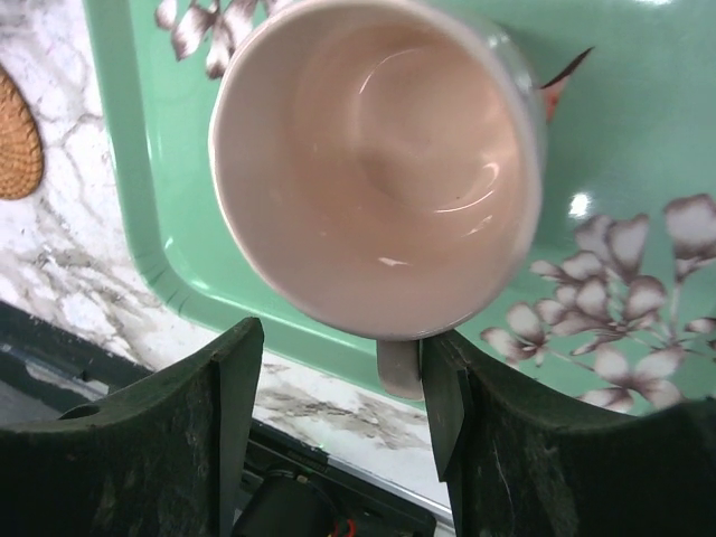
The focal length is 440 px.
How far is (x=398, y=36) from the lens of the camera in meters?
0.147

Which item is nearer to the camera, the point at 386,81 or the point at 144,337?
the point at 386,81

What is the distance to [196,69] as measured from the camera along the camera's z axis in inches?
8.41

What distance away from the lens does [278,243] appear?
135 millimetres

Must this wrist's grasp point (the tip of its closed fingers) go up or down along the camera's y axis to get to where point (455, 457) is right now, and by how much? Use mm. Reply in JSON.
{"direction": "down", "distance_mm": 24}

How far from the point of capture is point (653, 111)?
15.2cm

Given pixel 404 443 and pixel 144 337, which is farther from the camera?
pixel 144 337

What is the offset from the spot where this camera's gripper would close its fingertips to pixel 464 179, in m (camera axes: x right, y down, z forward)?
(0.047, -0.054, 0.022)

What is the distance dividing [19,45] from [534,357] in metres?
0.336

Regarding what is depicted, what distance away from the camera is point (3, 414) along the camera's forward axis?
1.705 feet

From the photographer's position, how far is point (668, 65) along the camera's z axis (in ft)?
0.476

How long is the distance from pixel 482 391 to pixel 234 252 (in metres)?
0.203

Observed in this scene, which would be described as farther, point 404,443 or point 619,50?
point 404,443

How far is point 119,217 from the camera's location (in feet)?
0.950

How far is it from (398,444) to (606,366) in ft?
0.459

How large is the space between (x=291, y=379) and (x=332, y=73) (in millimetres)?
209

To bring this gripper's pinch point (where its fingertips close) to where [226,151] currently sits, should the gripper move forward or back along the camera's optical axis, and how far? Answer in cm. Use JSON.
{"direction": "back", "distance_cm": 2.8}

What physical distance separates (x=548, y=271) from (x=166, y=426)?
0.168 meters

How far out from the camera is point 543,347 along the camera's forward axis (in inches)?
8.29

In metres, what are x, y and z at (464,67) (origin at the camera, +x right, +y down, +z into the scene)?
(0.037, -0.072, 0.155)

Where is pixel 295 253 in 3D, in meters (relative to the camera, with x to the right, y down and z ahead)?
(-0.020, -0.005, 0.138)

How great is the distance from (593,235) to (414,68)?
0.098 meters

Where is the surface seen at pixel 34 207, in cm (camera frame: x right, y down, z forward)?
(-23.9, -4.6, 32.0)

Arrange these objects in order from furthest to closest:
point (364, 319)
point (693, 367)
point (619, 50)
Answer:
point (693, 367)
point (619, 50)
point (364, 319)

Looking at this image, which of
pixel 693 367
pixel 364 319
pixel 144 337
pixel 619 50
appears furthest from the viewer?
pixel 144 337

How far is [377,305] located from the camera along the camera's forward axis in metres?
0.130

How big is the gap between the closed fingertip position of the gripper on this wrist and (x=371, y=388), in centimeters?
10.8
